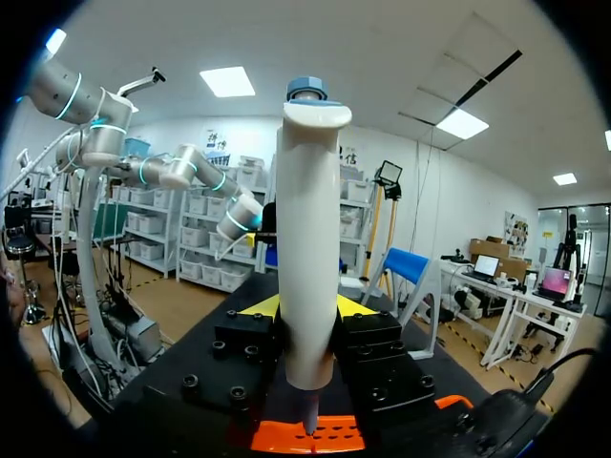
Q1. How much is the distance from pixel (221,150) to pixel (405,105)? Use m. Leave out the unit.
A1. 2.70

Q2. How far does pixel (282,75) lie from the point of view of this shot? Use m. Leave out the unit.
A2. 1.81

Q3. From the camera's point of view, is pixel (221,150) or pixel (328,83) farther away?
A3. pixel (221,150)

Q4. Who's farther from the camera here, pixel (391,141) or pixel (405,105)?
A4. pixel (391,141)

